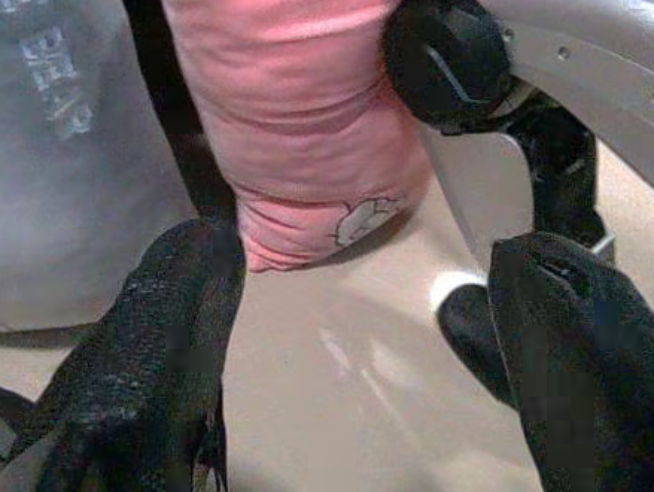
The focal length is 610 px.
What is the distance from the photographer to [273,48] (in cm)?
36.3

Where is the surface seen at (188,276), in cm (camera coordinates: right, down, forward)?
(-1.8, 0.4, 7.9)

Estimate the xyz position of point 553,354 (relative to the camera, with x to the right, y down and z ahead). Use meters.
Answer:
(0.030, 0.014, 0.081)

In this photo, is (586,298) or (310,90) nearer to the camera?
(586,298)

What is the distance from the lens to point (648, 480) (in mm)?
64

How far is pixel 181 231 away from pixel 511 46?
27.4 centimetres

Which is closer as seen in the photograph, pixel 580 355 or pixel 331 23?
pixel 580 355

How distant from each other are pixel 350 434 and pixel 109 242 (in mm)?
266

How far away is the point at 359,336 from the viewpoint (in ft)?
1.888

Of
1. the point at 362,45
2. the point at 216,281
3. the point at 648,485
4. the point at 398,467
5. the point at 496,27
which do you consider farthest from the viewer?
the point at 398,467

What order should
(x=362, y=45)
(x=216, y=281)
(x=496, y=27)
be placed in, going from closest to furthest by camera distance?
(x=216, y=281)
(x=496, y=27)
(x=362, y=45)

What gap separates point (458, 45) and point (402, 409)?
34.1 cm

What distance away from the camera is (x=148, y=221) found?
17.08 inches

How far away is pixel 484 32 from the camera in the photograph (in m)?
0.316

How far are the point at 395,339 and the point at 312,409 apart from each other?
0.334ft

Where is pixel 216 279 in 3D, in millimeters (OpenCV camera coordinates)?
(-15, 5, 85)

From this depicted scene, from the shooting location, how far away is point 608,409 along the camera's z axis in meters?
0.069

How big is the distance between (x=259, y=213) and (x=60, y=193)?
0.663 ft

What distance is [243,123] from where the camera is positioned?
1.389 feet

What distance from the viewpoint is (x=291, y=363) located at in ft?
1.829

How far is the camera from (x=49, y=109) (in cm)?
31.8

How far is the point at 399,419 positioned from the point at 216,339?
49.0 cm

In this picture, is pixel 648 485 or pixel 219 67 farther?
pixel 219 67
